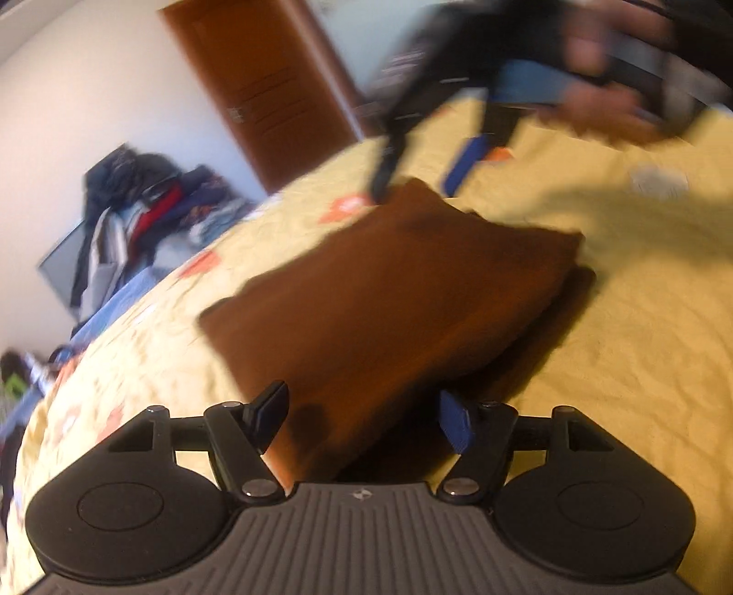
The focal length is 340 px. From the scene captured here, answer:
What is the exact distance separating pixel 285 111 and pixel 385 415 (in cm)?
271.0

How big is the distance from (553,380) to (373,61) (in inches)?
59.94

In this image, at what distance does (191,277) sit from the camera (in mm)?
598

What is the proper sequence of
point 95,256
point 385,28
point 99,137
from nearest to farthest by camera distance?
point 385,28
point 95,256
point 99,137

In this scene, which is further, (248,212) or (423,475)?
(248,212)

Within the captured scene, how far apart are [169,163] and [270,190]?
0.81m

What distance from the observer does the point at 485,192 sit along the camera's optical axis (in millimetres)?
353

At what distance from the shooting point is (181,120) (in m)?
1.92

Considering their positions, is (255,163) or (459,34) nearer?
(459,34)

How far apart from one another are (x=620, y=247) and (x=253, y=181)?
2532 millimetres

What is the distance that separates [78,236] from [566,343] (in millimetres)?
2645

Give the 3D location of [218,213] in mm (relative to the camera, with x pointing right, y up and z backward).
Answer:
(-893, 570, -1933)

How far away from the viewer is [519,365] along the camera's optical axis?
0.16 metres

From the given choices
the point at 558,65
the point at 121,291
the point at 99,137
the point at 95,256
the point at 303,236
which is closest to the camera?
the point at 558,65

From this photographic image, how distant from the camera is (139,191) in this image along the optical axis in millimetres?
1583

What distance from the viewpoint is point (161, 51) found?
64.85 inches

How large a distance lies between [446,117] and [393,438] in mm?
760

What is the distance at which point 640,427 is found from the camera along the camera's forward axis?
0.11 meters

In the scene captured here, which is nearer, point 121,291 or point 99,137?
point 121,291

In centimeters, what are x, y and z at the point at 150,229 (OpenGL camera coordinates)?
(-124.3, 44.6, -169.4)

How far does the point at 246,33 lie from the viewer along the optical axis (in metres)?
1.90

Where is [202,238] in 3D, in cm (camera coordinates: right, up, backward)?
(-97.3, 40.7, -189.1)

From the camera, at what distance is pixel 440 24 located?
124mm
